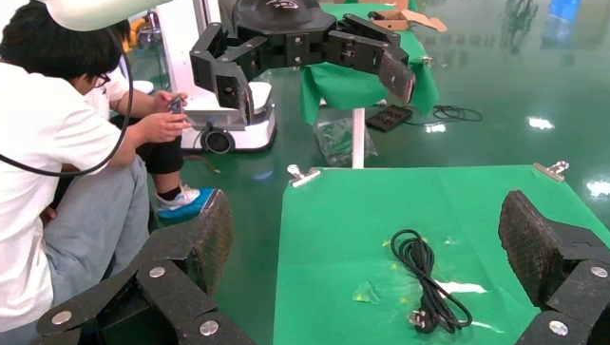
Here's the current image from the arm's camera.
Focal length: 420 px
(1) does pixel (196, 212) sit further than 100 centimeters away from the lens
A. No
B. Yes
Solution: B. Yes
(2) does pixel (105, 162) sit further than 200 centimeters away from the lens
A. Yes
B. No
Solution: B. No
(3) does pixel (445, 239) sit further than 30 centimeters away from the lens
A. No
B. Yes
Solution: B. Yes
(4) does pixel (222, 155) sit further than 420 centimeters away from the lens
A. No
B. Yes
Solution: A. No
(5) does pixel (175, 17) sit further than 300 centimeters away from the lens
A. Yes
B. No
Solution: B. No
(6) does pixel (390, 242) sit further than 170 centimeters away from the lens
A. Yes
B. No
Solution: B. No
